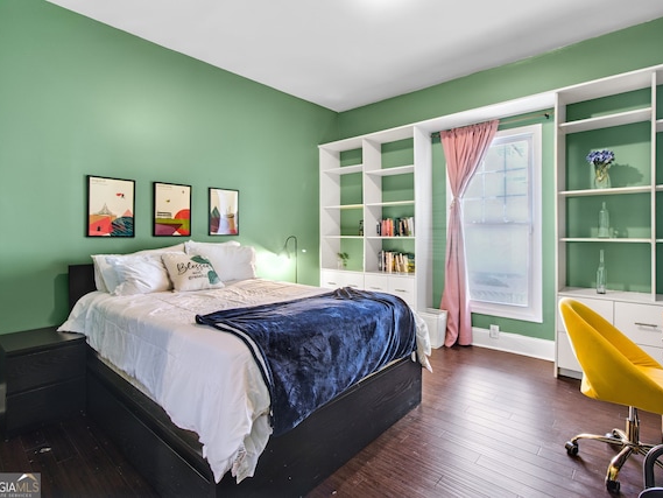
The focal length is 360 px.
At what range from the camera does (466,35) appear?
124 inches

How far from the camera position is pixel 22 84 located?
2652 mm

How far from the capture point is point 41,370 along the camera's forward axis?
237 cm

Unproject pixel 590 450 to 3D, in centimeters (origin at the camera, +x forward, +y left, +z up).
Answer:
(202, -147, -114)

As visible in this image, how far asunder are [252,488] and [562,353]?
275 cm

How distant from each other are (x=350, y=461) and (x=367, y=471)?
0.13 metres

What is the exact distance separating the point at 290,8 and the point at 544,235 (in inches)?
121

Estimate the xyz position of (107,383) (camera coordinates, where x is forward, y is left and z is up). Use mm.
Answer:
(2279, 1391, -834)

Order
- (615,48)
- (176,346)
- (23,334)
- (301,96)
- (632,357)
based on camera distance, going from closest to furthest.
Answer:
(176,346)
(632,357)
(23,334)
(615,48)
(301,96)

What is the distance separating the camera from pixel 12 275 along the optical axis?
2628 mm

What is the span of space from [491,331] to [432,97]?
2.76 metres

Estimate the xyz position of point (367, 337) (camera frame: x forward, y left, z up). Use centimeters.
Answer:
(212, -21, -52)

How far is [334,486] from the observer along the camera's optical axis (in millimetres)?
1773

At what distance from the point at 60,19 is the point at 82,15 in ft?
0.56

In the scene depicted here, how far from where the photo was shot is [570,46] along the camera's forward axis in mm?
3295

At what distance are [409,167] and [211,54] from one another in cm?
235

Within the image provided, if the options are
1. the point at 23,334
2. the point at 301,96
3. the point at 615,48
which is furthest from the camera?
the point at 301,96

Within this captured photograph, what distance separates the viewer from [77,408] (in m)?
2.52

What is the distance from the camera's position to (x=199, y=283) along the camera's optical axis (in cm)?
295

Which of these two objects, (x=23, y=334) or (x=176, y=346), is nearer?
(x=176, y=346)

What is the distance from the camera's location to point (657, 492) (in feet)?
2.46

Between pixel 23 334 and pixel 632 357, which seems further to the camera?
pixel 23 334

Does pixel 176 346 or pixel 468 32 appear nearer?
pixel 176 346
